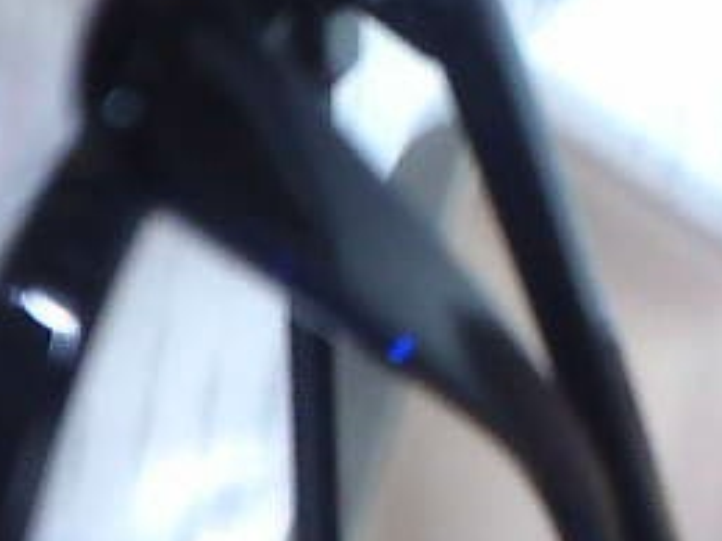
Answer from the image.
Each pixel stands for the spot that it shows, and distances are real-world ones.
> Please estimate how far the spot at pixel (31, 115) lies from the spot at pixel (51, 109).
0.4 cm
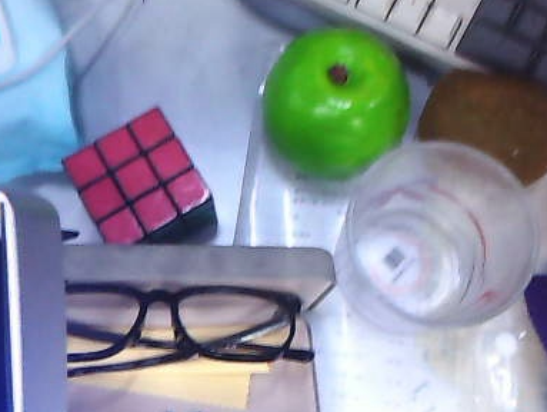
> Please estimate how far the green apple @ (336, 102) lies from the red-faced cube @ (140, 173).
10.3 cm
